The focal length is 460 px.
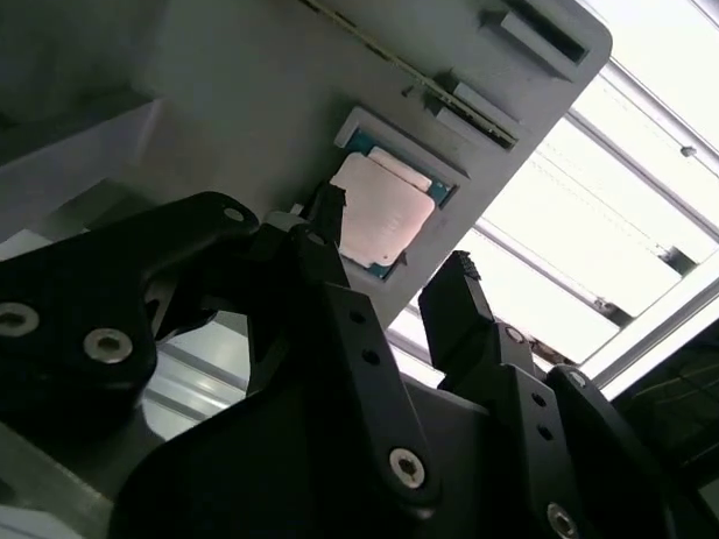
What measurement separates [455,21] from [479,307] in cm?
11.1

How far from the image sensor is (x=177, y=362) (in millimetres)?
267

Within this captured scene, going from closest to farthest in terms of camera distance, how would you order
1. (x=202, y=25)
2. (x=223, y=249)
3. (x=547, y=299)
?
(x=223, y=249), (x=202, y=25), (x=547, y=299)

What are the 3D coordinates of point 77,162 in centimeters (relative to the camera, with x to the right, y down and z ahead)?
(-9.1, -3.5, 14.7)

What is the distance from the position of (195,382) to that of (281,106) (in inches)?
6.79

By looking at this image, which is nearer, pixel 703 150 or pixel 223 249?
pixel 223 249

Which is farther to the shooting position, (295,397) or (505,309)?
(505,309)

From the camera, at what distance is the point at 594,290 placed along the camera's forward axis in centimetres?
23.8

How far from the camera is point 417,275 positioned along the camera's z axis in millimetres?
226

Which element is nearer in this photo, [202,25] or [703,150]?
[202,25]

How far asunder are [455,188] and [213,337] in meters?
0.154

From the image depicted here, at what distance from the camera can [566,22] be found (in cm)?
15.1

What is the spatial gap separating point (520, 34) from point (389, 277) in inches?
4.31

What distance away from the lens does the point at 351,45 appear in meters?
0.176

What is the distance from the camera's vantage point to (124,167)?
0.202 metres

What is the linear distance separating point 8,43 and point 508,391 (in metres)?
0.219

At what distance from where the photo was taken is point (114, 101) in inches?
6.68

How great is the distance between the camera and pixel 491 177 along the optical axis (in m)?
0.201

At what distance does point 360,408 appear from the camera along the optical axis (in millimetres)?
69

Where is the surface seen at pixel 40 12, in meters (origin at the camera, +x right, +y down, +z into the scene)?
(-0.121, -0.098, 0.172)

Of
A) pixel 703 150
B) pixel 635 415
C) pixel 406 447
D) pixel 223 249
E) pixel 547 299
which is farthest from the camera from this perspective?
pixel 635 415

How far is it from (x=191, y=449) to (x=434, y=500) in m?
0.033

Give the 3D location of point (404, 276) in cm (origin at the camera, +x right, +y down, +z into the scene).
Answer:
(2.2, 0.3, 22.6)
